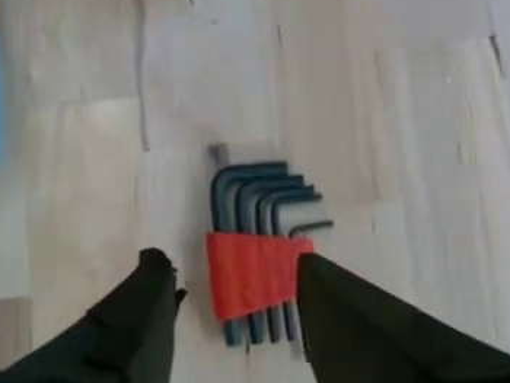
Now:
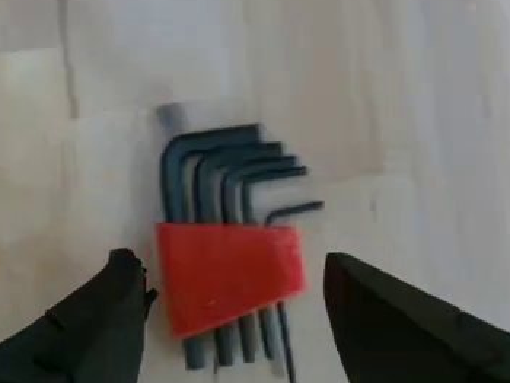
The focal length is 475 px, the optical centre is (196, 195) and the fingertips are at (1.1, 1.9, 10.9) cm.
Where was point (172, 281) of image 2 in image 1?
[217, 276]
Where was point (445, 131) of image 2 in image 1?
[428, 171]
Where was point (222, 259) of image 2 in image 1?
[255, 261]
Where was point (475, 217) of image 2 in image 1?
[453, 238]
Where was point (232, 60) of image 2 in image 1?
[267, 112]
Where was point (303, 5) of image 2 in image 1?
[322, 72]
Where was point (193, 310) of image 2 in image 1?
[233, 299]
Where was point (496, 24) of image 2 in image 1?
[467, 92]
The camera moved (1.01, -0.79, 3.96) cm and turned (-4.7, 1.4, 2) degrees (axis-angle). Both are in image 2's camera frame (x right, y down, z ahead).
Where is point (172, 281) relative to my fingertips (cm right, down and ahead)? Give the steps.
Same point in image 1: (217, 276)
Lens distortion: small
Corrected for the turn = (217, 276) rotated by (4.7, -1.4, -2) degrees = (207, 236)
Disparity in y = 236 - 281 = -45 px
Pixels from centre = 236 - 195 = 41 px
Depth = (focal length · move down - pixels from centre · move ahead) / disparity = (475 · (-0.79) - 41 · 3.96) / (-45) = (-375.25 - 162.36) / (-45) = -537.61 / (-45) = 11.9 cm
Right of the camera = (x - centre x) · depth / focal length = (172 - 196) · 11.9 / 475 = -0.6 cm
Down from the camera = (y - centre y) · depth / focal length = (281 - 195) · 11.9 / 475 = 2.2 cm
From the fingertips = (right, down, depth) - fingertips = (-0.6, 2.2, 11.9) - (1.1, 1.9, 10.9) = (-1.7, 0.3, 1.0) cm
Would closing now pinch that exact spot? maybe
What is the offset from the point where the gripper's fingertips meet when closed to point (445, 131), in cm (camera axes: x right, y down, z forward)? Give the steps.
Same point in image 1: (428, 171)
Lens distortion: small
Corrected for the turn = (428, 171) rotated by (4.7, -1.4, -2) degrees = (414, 124)
Disparity in x = 414 - 445 = -31 px
Pixels from centre = 414 - 196 = 218 px
Depth = (focal length · move right - pixels from centre · move ahead) / disparity = (475 · 1.01 - 218 · 3.96) / (-31) = (479.75 - 863.28) / (-31) = -383.53 / (-31) = 12.4 cm
Right of the camera = (x - centre x) · depth / focal length = (445 - 196) · 12.4 / 475 = 6.5 cm
Down from the camera = (y - centre y) · depth / focal length = (131 - 195) · 12.4 / 475 = -1.7 cm
From the fingertips = (right, down, depth) - fingertips = (6.5, -1.7, 12.4) - (1.1, 1.9, 10.9) = (5.4, -3.6, 1.5) cm
Would closing now pinch that exact spot? no
